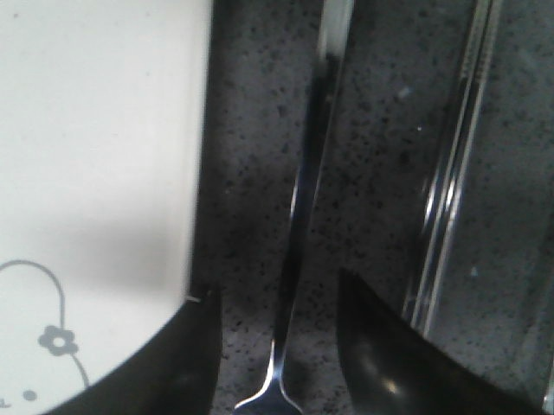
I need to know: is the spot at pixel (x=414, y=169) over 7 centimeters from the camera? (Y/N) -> Y
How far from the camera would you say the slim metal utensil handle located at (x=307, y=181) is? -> 13.3 centimeters
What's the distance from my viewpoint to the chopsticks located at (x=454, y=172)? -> 13.6 centimeters
